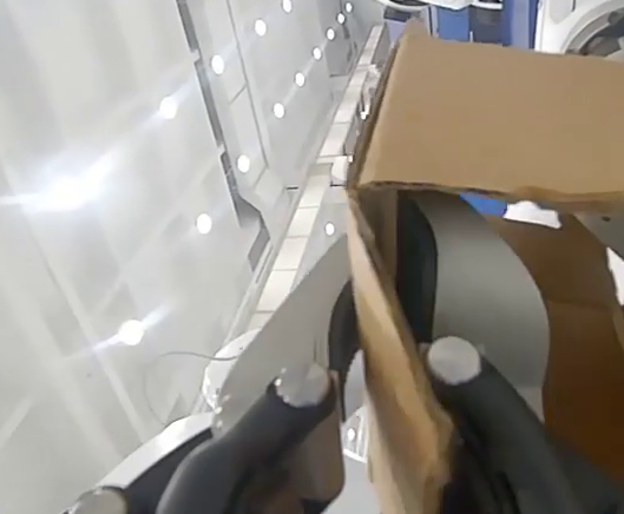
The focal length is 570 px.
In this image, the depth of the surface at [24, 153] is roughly 14ft.
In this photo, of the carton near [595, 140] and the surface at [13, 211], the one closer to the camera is the carton near [595, 140].
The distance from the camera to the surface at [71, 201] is 15ft.
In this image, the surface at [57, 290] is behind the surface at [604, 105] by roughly 14ft.
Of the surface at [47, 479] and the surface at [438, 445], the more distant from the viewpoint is the surface at [47, 479].
